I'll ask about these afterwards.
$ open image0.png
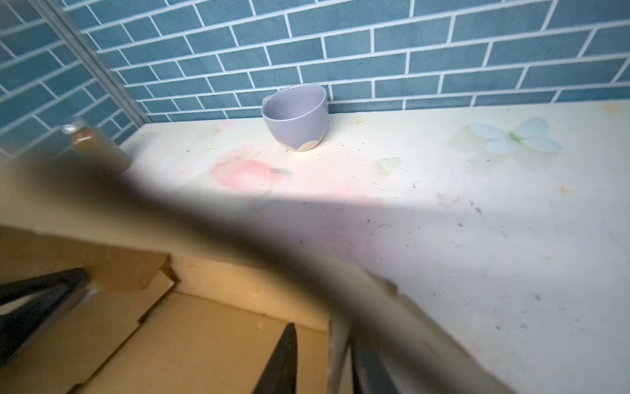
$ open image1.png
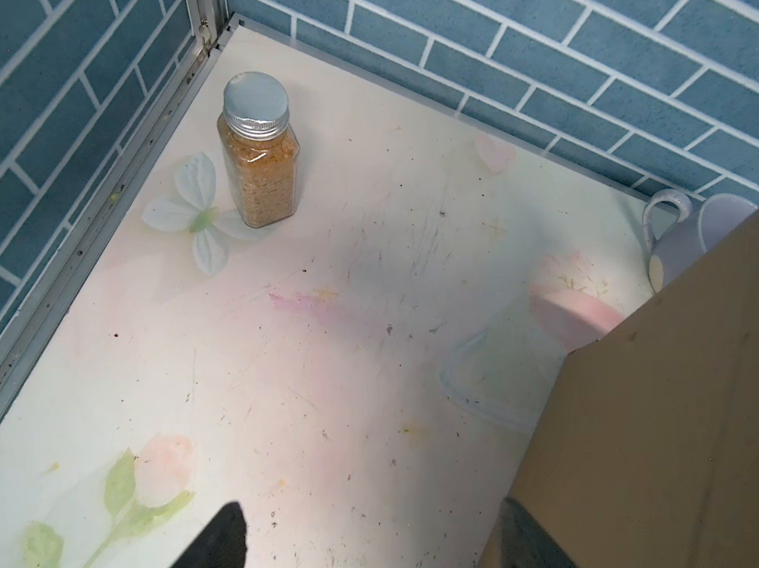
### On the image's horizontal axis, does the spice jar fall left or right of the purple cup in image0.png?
left

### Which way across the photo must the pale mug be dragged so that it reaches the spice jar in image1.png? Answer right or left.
left

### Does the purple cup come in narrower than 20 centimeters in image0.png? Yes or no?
yes

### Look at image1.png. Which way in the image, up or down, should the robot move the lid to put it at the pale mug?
down

